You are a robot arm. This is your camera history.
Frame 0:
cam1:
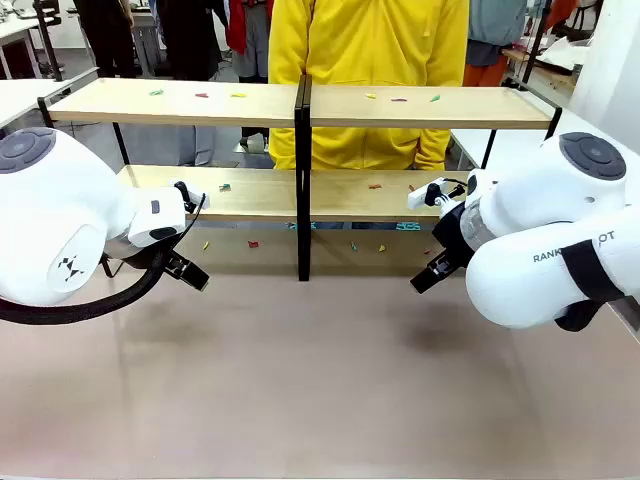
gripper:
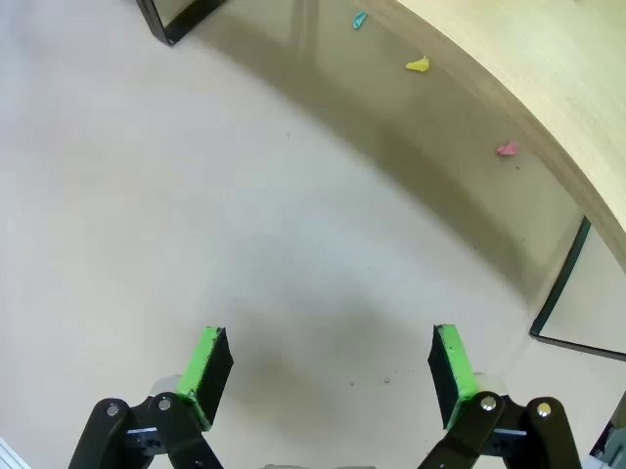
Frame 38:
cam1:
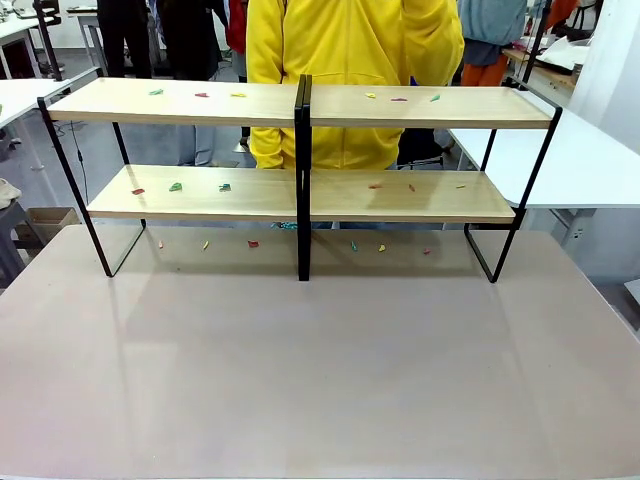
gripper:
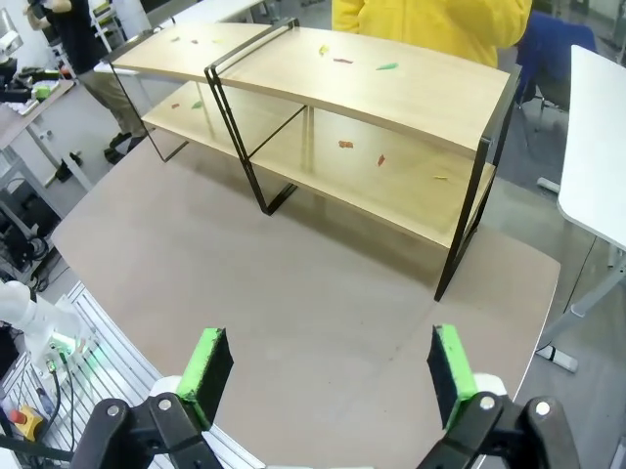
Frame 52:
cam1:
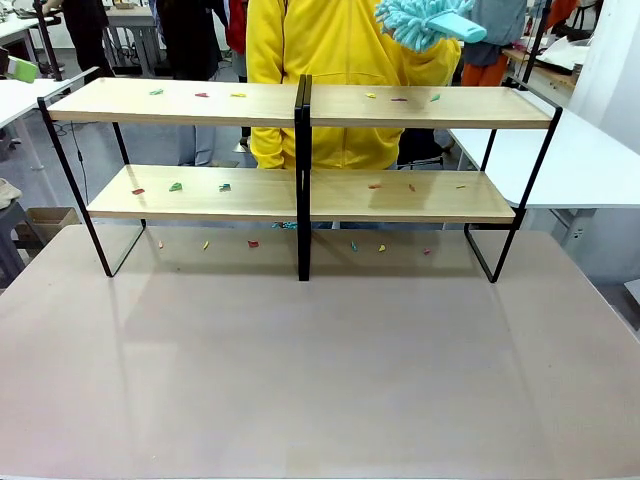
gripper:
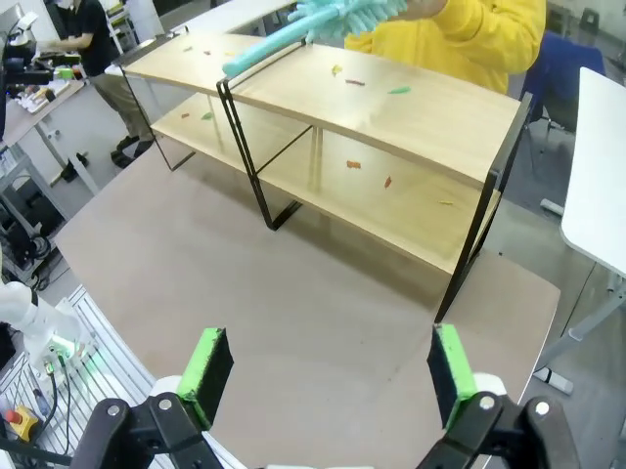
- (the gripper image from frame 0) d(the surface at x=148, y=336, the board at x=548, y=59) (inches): 11.1
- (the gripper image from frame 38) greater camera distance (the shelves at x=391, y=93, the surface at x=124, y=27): surface at x=124, y=27
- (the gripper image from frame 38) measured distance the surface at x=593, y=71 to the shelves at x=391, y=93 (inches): 51.4
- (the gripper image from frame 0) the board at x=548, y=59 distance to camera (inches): 3.9
